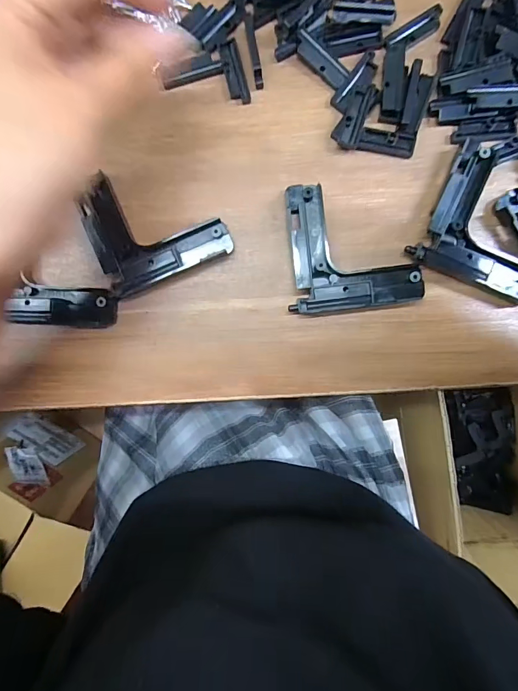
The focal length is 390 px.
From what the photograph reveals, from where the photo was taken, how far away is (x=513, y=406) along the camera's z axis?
2.509 feet

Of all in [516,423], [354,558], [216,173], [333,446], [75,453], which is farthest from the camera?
[75,453]

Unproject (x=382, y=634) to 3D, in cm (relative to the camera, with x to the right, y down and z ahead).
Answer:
(5.6, 13.1, 17.4)

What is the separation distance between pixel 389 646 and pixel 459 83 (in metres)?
0.288

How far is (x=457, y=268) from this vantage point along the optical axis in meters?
0.217

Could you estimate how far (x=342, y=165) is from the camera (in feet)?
0.753

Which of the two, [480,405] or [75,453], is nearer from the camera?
[480,405]

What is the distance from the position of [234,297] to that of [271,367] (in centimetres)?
4.9

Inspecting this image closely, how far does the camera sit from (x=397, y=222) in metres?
0.230

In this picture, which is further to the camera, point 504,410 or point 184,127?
point 504,410

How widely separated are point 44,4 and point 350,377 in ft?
0.715

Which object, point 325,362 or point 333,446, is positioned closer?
point 325,362

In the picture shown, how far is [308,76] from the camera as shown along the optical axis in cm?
22.8

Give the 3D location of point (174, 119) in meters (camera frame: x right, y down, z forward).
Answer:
(-0.050, -0.135, 0.229)

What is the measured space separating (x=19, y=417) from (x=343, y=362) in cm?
86.4

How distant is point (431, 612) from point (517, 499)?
0.702 m

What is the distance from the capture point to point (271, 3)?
21.9 cm

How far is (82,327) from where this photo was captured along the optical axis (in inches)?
9.36

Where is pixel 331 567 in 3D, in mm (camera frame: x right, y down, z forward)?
(38, 118, 205)

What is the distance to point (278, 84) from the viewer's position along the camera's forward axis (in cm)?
22.9

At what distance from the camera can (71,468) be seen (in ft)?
2.653

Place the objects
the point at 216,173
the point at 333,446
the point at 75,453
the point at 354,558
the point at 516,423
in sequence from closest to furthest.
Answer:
the point at 354,558
the point at 216,173
the point at 333,446
the point at 516,423
the point at 75,453

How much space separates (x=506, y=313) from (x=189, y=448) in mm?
275
